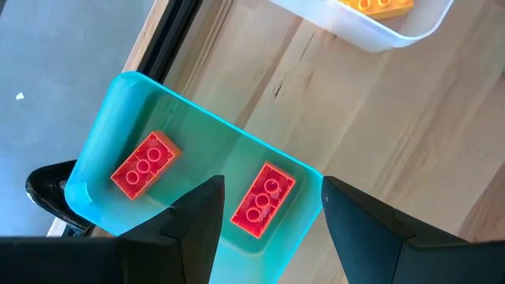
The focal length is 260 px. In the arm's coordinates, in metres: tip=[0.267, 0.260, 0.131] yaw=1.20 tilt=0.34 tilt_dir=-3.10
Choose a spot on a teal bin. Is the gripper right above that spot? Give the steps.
Teal bin: pixel (197, 125)
Where the gripper would land: (285, 158)
Offset right in the picture ≈ -0.088 m
Offset up in the picture ≈ 0.032 m
Picture right, in the arm's axes = (cos(yaw), sin(yaw)) = (cos(1.20), sin(1.20)) = (0.362, 0.932)
Picture up, in the arm's axes = (-sin(yaw), cos(yaw)) = (-0.932, 0.362)
Move = offset right · picture right + offset up · picture up = -0.088 · (0.362, 0.932) + 0.032 · (-0.932, 0.362) = (-0.062, -0.070) m
New position = tip + move = (0.267, 0.260) + (-0.062, -0.070) = (0.205, 0.190) m
Length of the move = √((-0.062)² + (-0.070)²) = 0.094 m
Lined up (within 0.02 m)? 0.094 ≥ 0.02, so no
